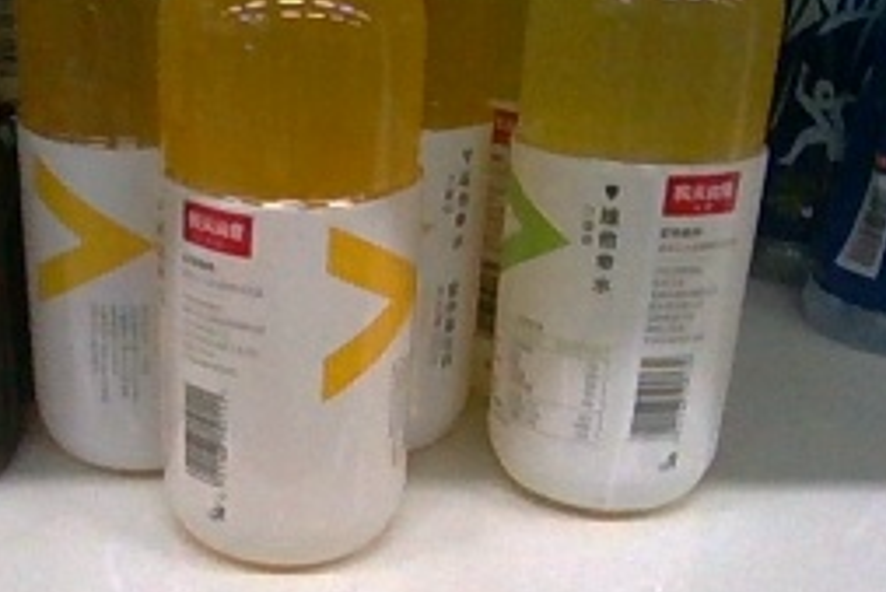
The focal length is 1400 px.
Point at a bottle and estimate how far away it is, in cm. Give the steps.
Location: (635, 190)
Endpoints: (519, 130), (762, 161)
Size in pixels = √((762 - 519)² + (161 - 130)²) = 245 px
Actual size ≈ 6.2 cm
Depth = focal length × actual size / size in pixels = 1400 × 6.2 / 245 = 35.4 cm
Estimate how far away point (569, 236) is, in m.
0.36
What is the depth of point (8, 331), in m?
0.40
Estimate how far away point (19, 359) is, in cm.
41.6
